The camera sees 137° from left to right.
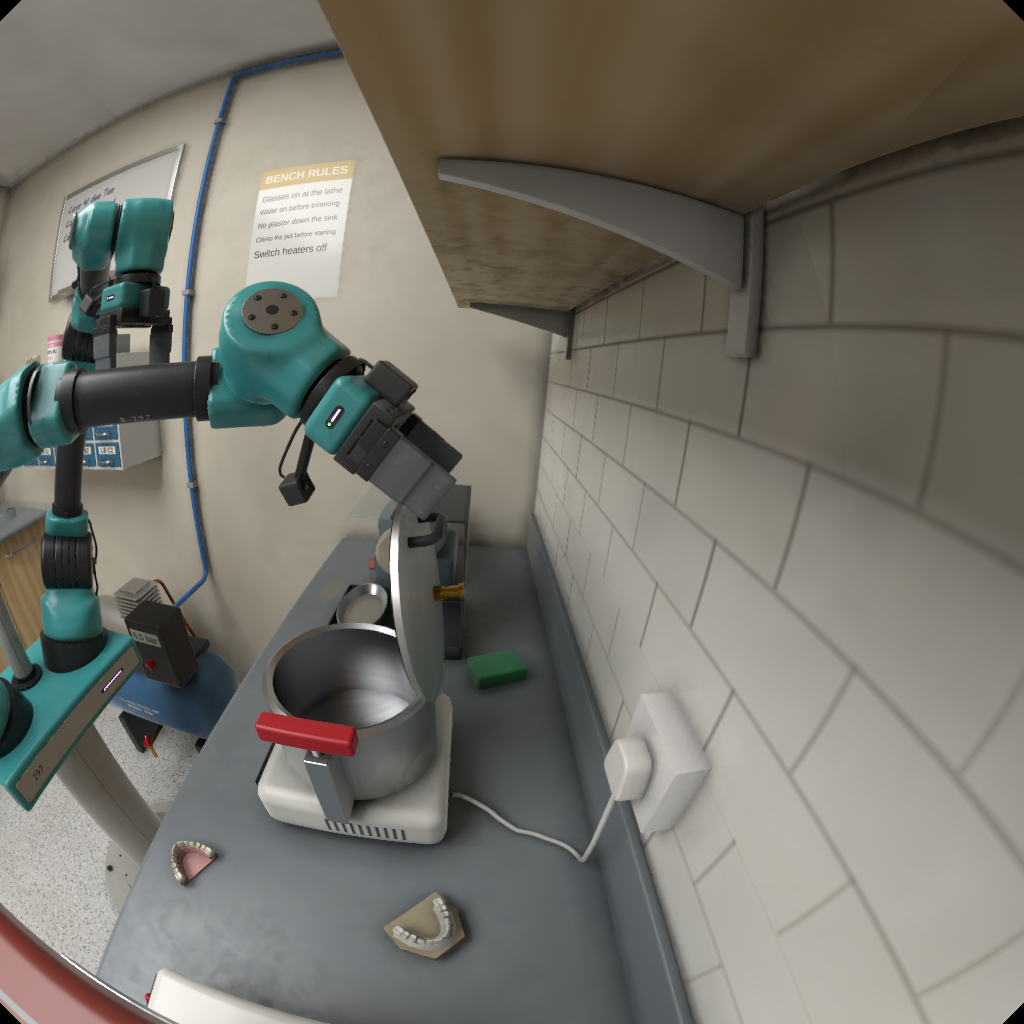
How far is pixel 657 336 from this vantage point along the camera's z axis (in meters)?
0.394

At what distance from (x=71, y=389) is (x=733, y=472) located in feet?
1.787

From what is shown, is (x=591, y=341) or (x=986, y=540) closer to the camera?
(x=986, y=540)

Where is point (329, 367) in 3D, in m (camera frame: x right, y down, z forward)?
(-0.140, -0.111, 0.295)

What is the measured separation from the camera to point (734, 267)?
0.218 meters

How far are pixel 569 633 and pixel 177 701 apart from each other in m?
1.240

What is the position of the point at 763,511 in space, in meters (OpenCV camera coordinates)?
(0.152, 0.000, 0.229)

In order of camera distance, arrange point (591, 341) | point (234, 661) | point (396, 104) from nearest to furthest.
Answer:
point (396, 104)
point (591, 341)
point (234, 661)

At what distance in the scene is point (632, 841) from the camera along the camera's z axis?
31.3cm

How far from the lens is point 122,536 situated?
114.3 centimetres

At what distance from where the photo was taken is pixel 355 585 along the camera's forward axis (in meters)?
0.885

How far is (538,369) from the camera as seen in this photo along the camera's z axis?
108.4 centimetres

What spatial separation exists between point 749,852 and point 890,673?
151 millimetres

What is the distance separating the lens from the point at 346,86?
2.419 feet

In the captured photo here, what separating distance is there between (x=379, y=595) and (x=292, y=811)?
542mm

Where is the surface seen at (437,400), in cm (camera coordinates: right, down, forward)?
(-19.7, -29.5, 109.4)

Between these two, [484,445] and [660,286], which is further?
[484,445]

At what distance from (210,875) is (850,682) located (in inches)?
23.84

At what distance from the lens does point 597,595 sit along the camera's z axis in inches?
22.19

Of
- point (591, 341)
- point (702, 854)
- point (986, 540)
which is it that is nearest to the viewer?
point (986, 540)

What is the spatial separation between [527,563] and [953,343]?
1.077m

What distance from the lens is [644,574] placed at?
0.411 m
